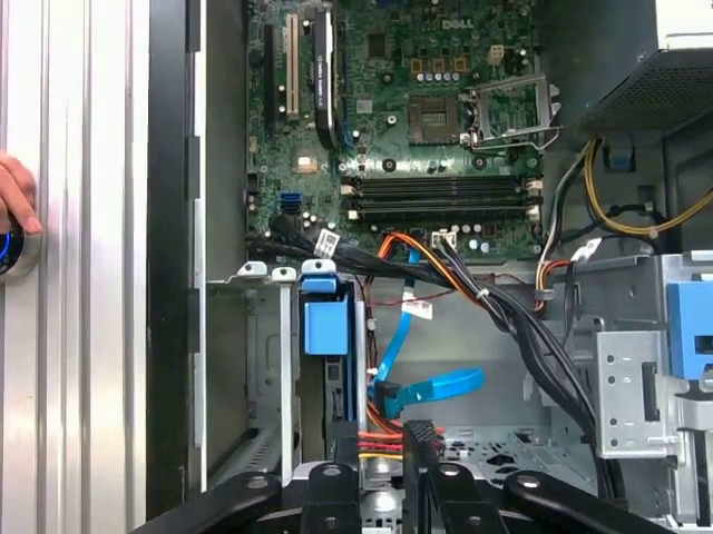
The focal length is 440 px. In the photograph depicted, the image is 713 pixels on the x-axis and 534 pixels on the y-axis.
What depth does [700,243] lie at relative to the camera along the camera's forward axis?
32.6 centimetres

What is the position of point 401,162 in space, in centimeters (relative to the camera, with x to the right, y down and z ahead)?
(4.0, -9.1, 36.9)

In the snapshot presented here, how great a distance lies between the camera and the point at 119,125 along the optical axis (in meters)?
0.40

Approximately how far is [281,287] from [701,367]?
204mm

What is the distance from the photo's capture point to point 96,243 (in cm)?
39.6

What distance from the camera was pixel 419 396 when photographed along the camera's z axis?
0.26 meters

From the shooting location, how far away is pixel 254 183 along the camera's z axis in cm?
36.7

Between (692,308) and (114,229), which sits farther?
(114,229)

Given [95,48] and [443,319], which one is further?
[95,48]

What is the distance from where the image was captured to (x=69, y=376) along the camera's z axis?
0.39 metres

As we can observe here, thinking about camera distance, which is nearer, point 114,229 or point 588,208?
point 588,208

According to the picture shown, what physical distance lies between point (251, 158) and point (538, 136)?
234 mm

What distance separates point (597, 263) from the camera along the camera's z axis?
0.27m

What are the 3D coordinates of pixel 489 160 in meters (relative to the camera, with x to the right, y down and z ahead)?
(0.112, -0.092, 0.366)

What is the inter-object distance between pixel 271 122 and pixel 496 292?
8.96 inches

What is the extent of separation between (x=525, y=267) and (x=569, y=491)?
28.5 centimetres

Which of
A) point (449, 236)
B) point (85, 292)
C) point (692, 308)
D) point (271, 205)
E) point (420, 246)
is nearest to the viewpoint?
point (692, 308)

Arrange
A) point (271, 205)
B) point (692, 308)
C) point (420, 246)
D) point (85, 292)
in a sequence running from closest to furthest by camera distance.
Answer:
point (692, 308), point (420, 246), point (271, 205), point (85, 292)

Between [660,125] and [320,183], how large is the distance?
0.26 metres

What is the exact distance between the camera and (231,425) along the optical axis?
12.51 inches

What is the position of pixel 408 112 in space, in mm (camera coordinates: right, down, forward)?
(45, -133, 369)

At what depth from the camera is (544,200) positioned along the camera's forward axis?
36.7 centimetres

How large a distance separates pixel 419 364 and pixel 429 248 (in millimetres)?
103
